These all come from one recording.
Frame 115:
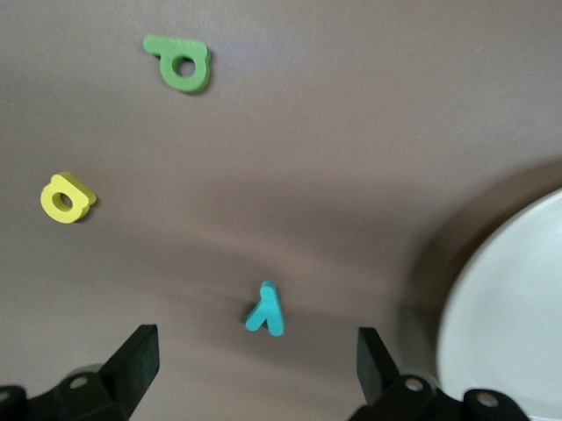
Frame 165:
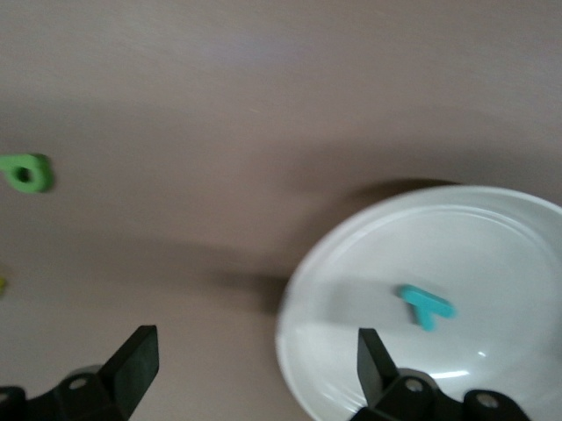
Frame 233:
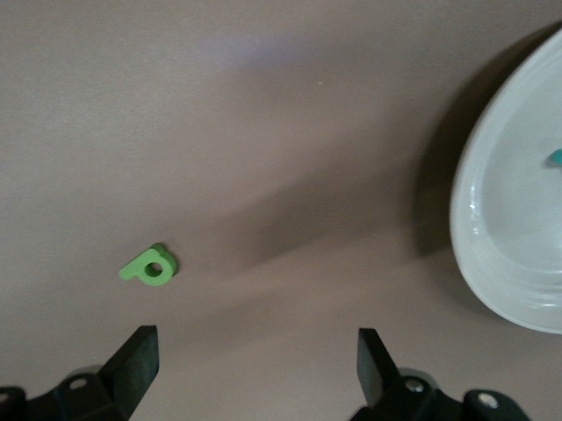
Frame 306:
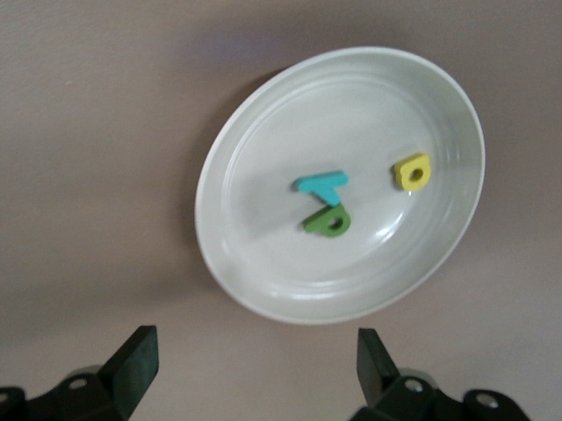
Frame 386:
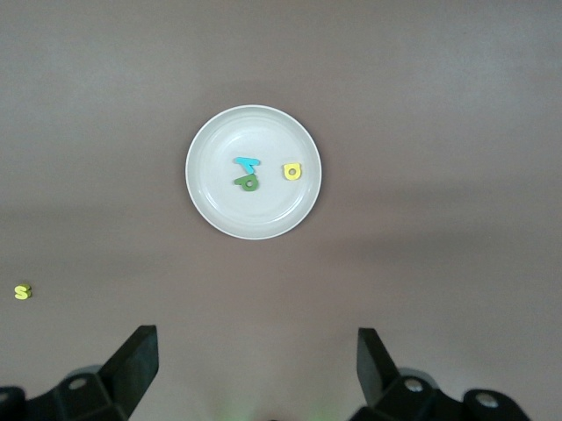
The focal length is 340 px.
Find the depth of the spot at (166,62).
About 47.6 centimetres.
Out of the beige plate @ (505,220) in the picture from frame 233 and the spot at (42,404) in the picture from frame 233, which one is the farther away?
The beige plate @ (505,220) in the picture from frame 233.
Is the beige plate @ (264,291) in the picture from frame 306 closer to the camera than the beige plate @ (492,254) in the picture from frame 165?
Nope.
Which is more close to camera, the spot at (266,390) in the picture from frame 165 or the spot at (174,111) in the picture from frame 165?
The spot at (174,111) in the picture from frame 165.
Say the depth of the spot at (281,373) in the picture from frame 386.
About 61.7 centimetres.
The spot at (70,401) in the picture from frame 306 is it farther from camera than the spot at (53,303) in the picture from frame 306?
Nope.
